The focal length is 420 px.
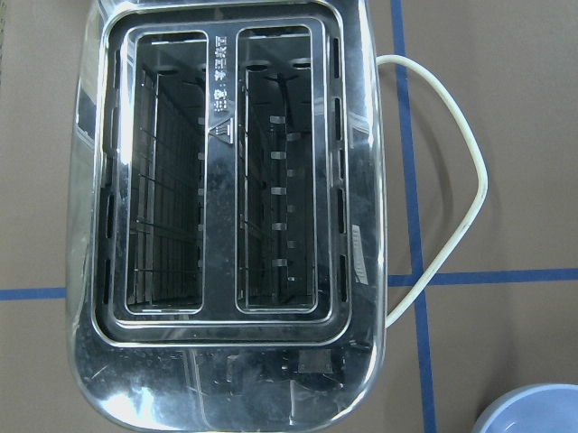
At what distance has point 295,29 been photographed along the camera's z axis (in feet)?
0.704

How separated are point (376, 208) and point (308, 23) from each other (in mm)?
100

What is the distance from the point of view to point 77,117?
0.215m

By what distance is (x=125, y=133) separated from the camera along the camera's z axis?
0.715 ft

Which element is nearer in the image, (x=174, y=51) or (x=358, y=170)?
(x=358, y=170)

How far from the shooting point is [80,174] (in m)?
0.210

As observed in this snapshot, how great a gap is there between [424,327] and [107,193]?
27.9 centimetres

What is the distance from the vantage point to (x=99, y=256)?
20.3cm

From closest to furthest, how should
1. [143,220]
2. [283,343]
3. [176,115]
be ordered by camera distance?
[283,343]
[143,220]
[176,115]

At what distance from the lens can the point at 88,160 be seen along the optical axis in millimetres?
210

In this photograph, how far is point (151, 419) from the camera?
0.188m

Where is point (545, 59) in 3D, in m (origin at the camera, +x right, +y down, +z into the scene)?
(0.235, -0.146, 0.383)

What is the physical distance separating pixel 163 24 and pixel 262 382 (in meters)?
0.187

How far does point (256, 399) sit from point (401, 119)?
0.290 m

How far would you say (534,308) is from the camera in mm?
356

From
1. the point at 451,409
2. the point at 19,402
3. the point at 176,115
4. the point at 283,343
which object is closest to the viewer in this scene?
the point at 283,343

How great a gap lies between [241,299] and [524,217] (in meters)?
0.283

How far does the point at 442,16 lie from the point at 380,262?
1.024 ft

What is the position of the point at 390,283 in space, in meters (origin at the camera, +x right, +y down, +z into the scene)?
(0.089, 0.058, 0.369)

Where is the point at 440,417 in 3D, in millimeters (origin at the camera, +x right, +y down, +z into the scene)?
(127, 167, 351)

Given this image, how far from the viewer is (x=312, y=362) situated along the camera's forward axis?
0.187m

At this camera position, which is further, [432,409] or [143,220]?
[432,409]

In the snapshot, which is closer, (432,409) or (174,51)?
(174,51)
